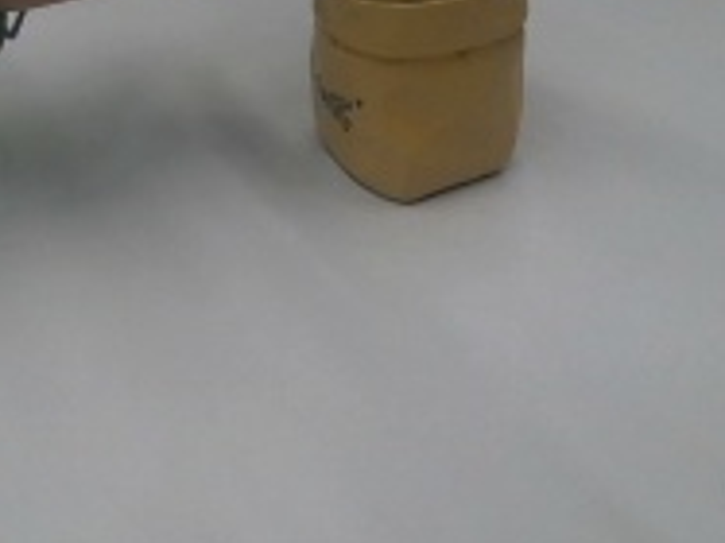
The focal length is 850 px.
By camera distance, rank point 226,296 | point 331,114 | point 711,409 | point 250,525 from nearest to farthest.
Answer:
point 250,525 → point 711,409 → point 226,296 → point 331,114

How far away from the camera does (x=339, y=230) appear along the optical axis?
30.7 centimetres

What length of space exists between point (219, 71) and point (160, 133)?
0.06 meters

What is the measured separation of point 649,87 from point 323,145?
14.1cm

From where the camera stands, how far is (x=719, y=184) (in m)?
0.32

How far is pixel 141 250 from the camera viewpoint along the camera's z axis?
30.2cm

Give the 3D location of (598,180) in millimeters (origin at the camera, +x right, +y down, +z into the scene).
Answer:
(86, -33, 326)

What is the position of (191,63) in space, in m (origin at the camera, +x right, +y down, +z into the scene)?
(-0.086, -0.104, 0.415)

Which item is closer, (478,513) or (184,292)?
(478,513)

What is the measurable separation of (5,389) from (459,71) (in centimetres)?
17.9

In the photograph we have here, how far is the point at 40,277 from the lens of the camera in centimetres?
29.2

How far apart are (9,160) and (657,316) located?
264mm

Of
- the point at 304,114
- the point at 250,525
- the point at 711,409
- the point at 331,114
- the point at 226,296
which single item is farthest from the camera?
the point at 304,114

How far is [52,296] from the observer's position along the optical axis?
283mm

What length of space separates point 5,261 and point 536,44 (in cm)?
26.2

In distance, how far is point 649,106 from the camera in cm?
36.4

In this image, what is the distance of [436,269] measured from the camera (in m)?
0.29

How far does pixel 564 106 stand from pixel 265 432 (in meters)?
0.21

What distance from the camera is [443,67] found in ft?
0.93

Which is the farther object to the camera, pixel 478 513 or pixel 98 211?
pixel 98 211

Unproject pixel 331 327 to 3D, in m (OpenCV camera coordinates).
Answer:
(-0.011, 0.018, 0.269)

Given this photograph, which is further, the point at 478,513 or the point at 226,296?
the point at 226,296

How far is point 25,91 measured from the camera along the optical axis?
0.40 meters
